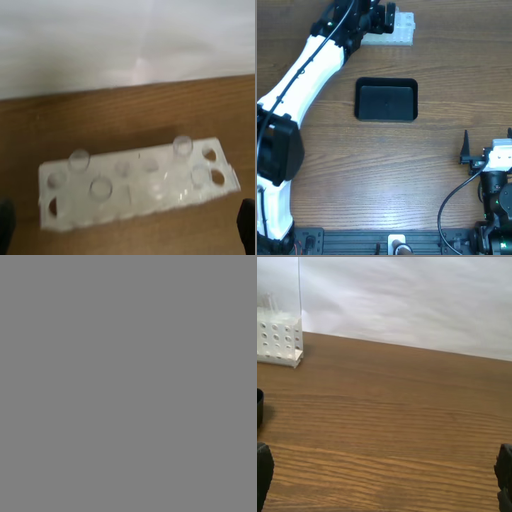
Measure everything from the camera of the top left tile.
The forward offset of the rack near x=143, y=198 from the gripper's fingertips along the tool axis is 8.7 cm.
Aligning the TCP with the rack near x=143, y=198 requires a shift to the right.
